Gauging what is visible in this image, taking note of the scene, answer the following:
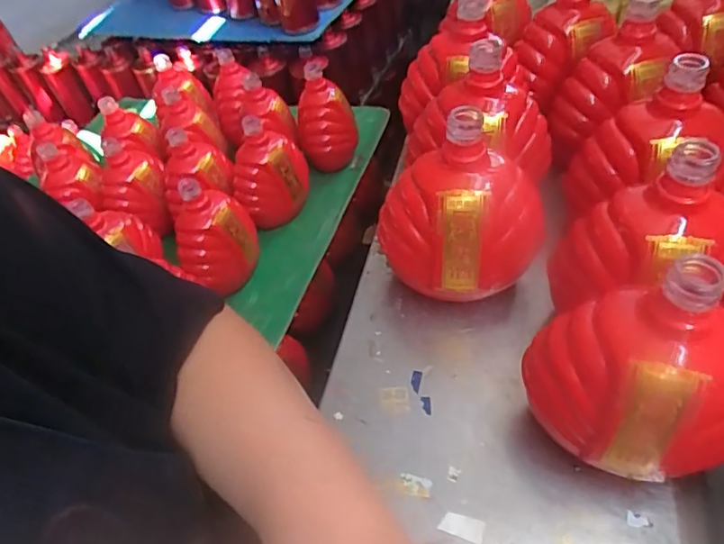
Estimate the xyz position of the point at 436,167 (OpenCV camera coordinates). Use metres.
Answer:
(0.058, -0.081, 0.412)

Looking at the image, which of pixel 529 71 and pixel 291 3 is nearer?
pixel 529 71

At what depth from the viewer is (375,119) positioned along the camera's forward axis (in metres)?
0.97

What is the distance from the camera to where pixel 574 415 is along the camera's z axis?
34.2cm

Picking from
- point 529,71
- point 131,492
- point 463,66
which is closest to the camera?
point 131,492

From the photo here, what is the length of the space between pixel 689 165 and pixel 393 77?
117.5cm

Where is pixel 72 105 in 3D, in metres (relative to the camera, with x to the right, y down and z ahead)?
(-0.713, -0.409, 1.308)

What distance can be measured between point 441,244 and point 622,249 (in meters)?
0.13

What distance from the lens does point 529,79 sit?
0.59m

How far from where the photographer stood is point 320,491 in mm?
251

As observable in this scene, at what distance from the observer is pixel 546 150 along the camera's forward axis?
1.715ft

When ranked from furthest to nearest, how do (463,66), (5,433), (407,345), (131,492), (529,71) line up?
(529,71), (463,66), (407,345), (131,492), (5,433)

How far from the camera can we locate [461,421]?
400 millimetres

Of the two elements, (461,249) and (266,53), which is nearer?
(461,249)

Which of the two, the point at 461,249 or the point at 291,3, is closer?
the point at 461,249

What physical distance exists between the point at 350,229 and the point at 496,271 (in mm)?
581

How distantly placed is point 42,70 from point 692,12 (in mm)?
1306

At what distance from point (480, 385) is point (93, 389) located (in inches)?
11.09

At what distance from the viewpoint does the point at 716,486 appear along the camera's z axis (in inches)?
13.90

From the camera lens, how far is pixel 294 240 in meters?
0.80

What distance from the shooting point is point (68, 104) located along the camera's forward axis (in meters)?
1.30

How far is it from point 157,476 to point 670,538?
0.31 m

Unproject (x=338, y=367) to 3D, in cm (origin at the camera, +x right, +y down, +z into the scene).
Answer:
(-2.0, 7.9, 44.1)
